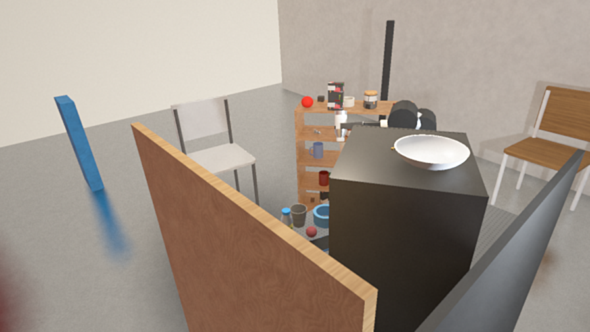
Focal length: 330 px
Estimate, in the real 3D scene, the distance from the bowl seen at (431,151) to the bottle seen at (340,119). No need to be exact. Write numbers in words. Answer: Forty-eight centimetres.
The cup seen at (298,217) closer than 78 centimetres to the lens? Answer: No.
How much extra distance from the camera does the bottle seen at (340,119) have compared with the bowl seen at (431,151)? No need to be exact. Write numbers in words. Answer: Forty-three centimetres.
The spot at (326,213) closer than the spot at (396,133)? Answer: No.
